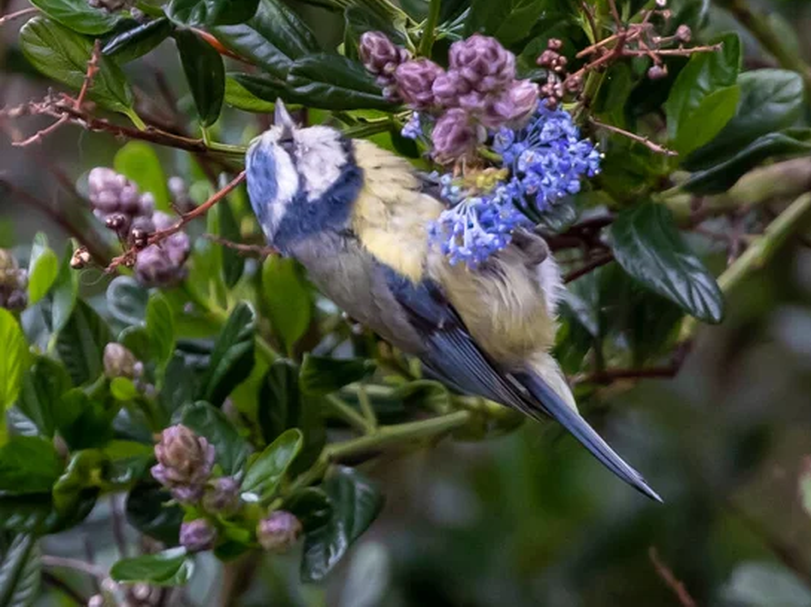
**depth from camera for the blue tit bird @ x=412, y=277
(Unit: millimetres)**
From the lens, the blue tit bird @ x=412, y=277 is about 396 mm away.

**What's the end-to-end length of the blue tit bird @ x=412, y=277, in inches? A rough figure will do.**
The real-world length of the blue tit bird @ x=412, y=277 comes to approximately 5 in.

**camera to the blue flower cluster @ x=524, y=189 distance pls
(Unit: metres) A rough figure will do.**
The distance from the camera to the blue flower cluster @ x=524, y=189 is 0.35 m.

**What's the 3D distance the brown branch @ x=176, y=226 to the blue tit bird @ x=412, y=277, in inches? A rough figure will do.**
The estimated distance from the blue tit bird @ x=412, y=277 to the brown branch @ x=176, y=226 is 3 in.

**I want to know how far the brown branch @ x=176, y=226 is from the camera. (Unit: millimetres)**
Seen from the camera, the brown branch @ x=176, y=226 lies at a depth of 339 mm.

